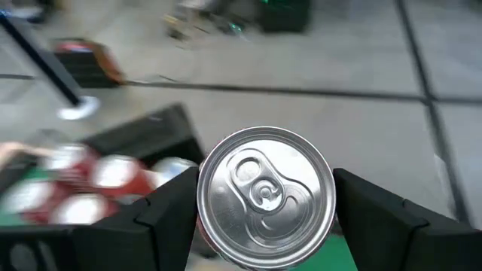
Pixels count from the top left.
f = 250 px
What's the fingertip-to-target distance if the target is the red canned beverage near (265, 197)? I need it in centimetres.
1.6 centimetres
